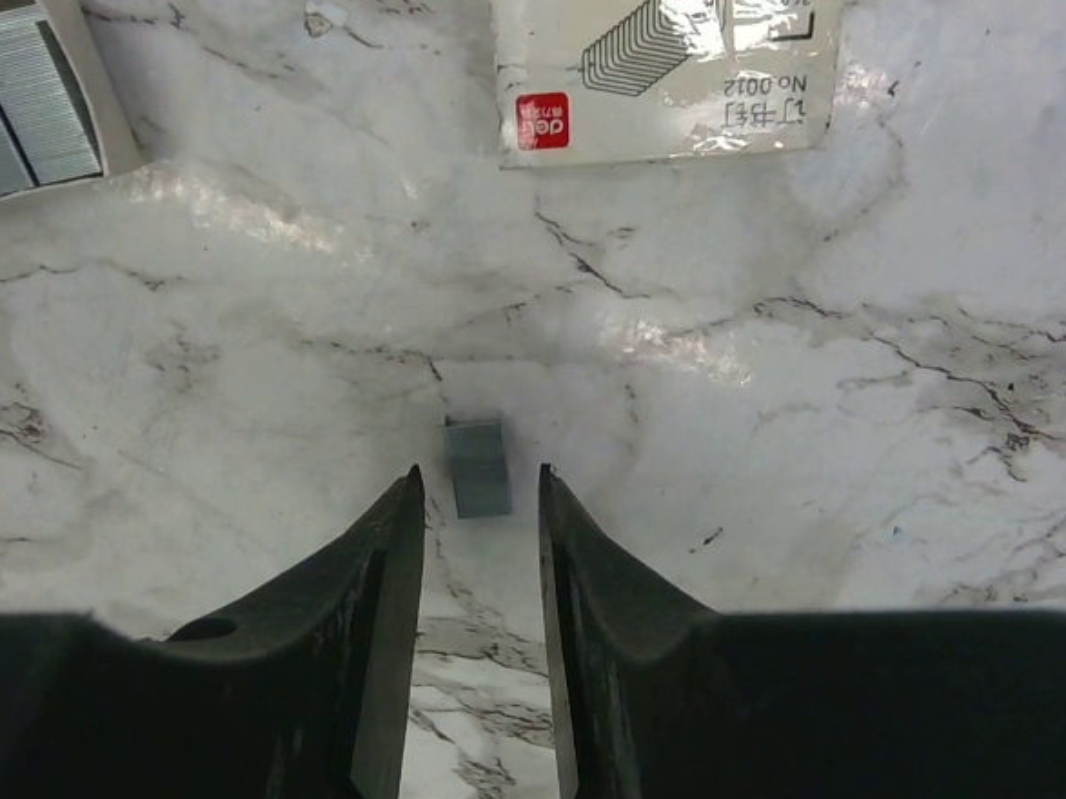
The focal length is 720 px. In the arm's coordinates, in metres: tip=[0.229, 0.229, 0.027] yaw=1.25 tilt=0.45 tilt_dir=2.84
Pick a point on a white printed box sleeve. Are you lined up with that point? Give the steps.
White printed box sleeve: at (669, 53)
Spot straight below the gripper: (483, 463)
Gap right in the picture ≈ 0.031 m
Gap up in the picture ≈ 0.083 m
Picture right, in the arm's axes = (cos(yaw), sin(yaw)) = (cos(1.25), sin(1.25)) = (0.315, 0.949)
Picture up, in the arm's axes = (-sin(yaw), cos(yaw)) = (-0.949, 0.315)
Move = gap right * picture right + gap up * picture up = 0.031 * (0.315, 0.949) + 0.083 * (-0.949, 0.315) = (-0.069, 0.056) m
Target = tip + move = (0.229, 0.229) + (-0.069, 0.056) = (0.160, 0.285) m
Distance to move = sqrt((-0.069)^2 + 0.056^2) = 0.089 m
Lined up (within 0.02 m)? 0.089 >= 0.02, so no
